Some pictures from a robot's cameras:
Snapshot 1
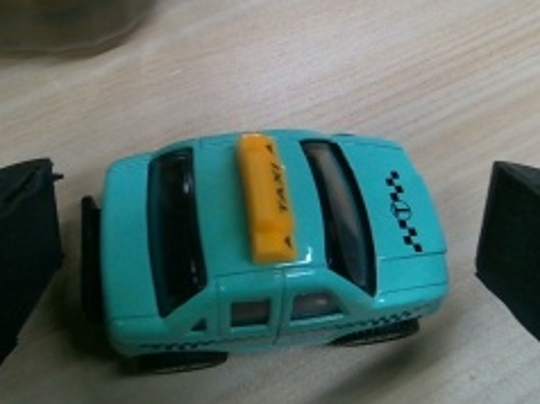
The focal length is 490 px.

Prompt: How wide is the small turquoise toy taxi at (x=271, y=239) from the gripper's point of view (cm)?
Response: 3.7 centimeters

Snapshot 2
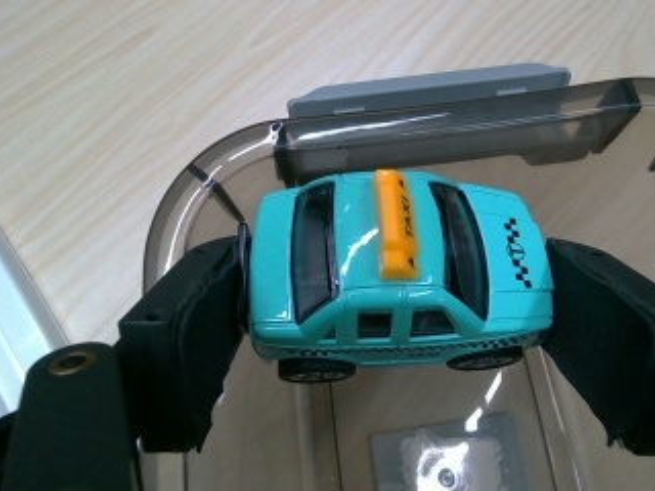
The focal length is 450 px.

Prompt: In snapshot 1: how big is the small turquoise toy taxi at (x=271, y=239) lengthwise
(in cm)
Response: 6.4 centimeters

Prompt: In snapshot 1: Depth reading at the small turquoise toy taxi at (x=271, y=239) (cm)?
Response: 7.2 centimeters

